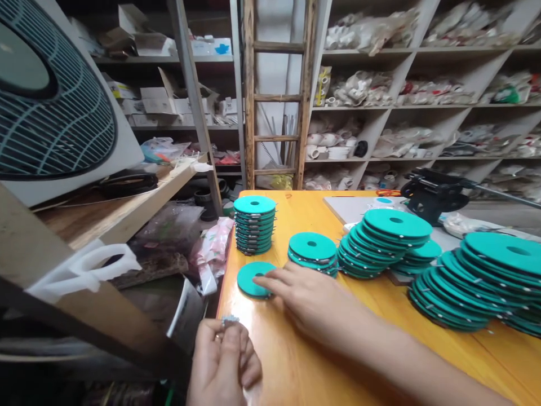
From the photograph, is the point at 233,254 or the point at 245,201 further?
the point at 233,254

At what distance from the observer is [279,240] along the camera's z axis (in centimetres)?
43.0

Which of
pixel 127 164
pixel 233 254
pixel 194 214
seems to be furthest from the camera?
pixel 194 214

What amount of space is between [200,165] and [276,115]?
47.60 inches

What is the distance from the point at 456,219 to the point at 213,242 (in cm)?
62.9

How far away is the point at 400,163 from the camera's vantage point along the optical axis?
184.1 centimetres

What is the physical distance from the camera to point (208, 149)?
0.446 m

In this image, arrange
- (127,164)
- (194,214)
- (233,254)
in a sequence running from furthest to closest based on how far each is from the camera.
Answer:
(194,214) → (233,254) → (127,164)

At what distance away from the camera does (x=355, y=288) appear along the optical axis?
33.1 centimetres

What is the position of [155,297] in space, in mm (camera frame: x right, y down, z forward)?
(-210, 230, 310)

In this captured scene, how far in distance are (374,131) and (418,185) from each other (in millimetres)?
1086

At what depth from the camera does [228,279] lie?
0.324 m

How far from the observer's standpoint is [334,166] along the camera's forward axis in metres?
1.649

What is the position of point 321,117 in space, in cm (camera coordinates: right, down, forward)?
(34.7, -79.0, 128.9)

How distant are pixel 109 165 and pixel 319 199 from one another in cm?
58.7

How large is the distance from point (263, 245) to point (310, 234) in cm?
10.2

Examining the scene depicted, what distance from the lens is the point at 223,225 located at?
1.628 feet

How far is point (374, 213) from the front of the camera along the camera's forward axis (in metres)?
0.292

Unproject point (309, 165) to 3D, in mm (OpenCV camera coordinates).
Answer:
(366, -470, 1766)

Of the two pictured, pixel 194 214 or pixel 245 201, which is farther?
pixel 194 214

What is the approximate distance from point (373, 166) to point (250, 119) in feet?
4.380

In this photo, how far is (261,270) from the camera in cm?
33.2
